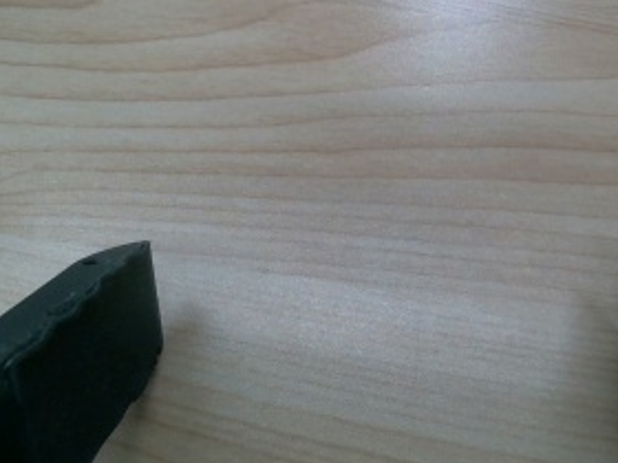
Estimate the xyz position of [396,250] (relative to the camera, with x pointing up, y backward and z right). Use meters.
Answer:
(-0.004, -0.104, 0.019)

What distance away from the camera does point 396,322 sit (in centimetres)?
9.7

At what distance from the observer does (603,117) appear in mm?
117

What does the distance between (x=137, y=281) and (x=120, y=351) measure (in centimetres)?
1.2

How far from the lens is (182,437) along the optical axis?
3.57 inches

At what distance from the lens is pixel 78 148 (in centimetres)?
12.3

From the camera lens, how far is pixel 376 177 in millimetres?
113

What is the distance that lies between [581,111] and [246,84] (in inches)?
3.47

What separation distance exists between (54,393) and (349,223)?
65 millimetres

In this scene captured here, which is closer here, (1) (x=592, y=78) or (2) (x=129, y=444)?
(2) (x=129, y=444)

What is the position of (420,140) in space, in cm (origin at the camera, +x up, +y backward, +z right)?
(2.3, -11.7, 2.8)

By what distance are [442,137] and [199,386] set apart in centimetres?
8.0

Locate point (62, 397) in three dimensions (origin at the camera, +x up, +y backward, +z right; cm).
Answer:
(-2.2, -6.5, -3.2)

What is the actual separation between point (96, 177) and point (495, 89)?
103 mm

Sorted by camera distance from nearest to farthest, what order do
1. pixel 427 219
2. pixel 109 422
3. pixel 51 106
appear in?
pixel 109 422 < pixel 427 219 < pixel 51 106

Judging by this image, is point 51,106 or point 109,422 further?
point 51,106

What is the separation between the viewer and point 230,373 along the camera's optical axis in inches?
3.75

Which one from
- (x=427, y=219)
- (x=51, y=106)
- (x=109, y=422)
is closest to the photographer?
(x=109, y=422)

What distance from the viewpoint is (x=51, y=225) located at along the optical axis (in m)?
0.11

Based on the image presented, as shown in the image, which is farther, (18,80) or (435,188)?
(18,80)

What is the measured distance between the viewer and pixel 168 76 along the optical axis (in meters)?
0.13

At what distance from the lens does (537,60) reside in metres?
0.13
